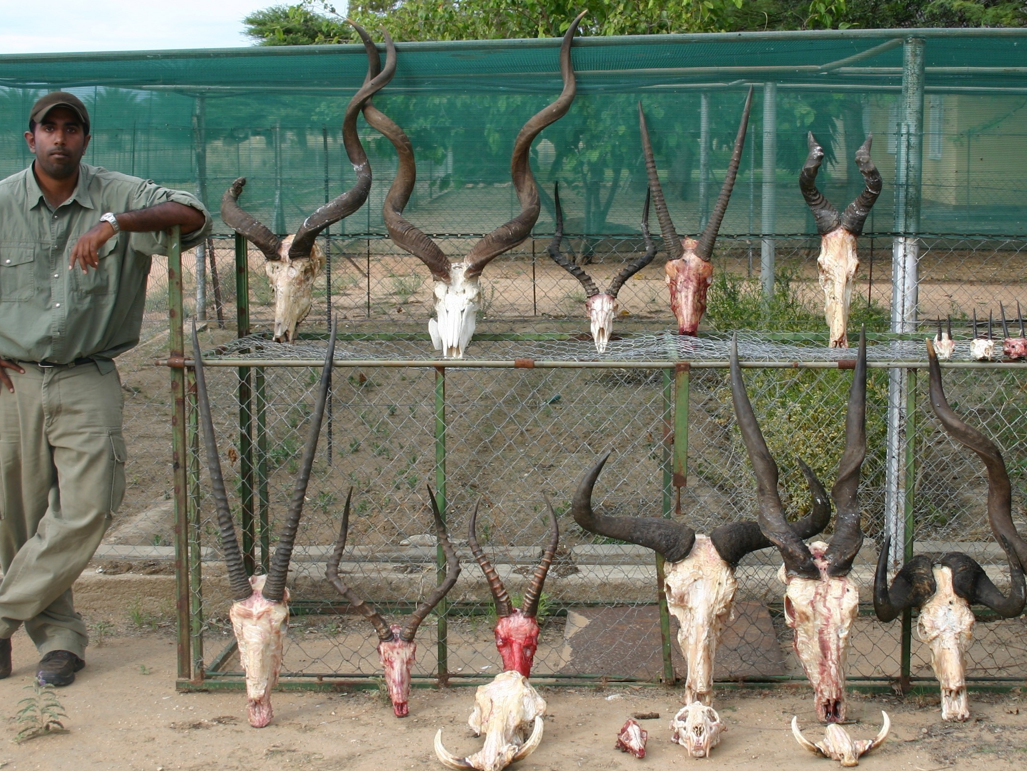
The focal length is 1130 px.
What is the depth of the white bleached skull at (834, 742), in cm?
398.4
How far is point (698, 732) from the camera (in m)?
4.066
